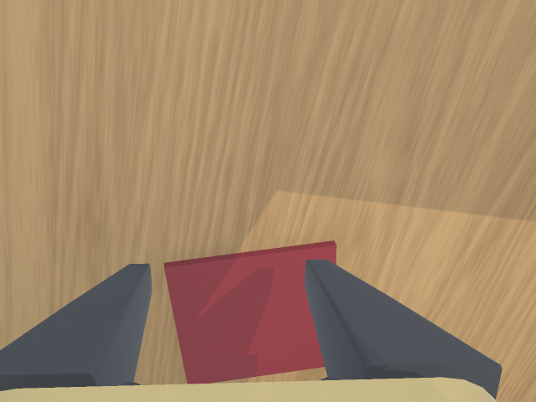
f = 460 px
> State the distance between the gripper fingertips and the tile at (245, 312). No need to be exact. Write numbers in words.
five centimetres
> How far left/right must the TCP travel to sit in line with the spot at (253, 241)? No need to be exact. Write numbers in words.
one centimetre right
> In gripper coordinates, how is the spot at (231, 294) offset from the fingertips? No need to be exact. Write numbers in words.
zero centimetres right, two centimetres down, three centimetres forward
